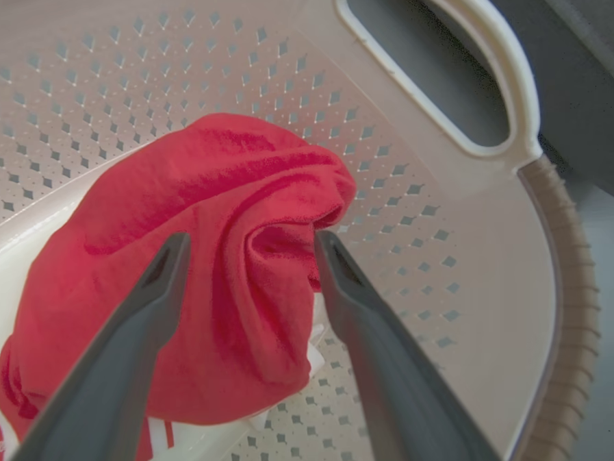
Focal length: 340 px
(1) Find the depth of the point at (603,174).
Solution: About 31.0 cm from the camera.
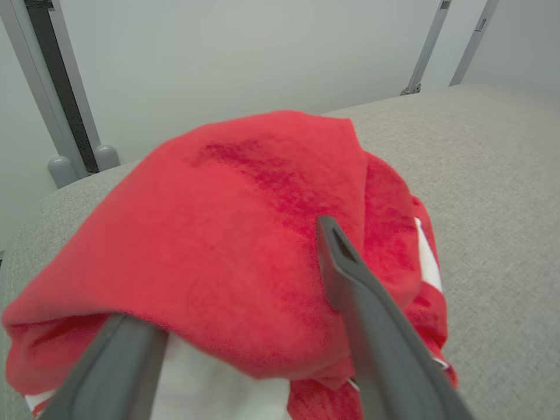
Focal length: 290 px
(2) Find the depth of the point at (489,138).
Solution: About 41.5 cm from the camera.
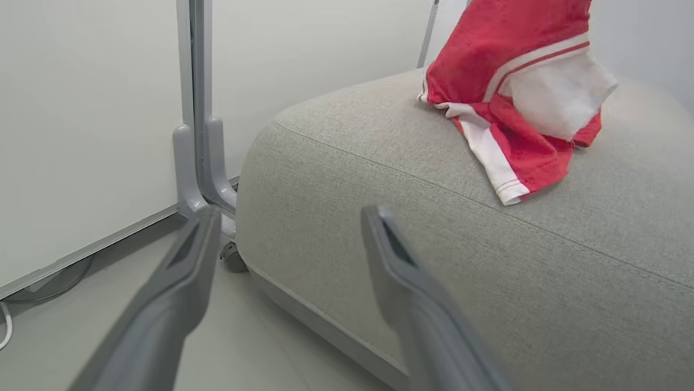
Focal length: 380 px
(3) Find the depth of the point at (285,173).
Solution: About 45.3 cm from the camera.
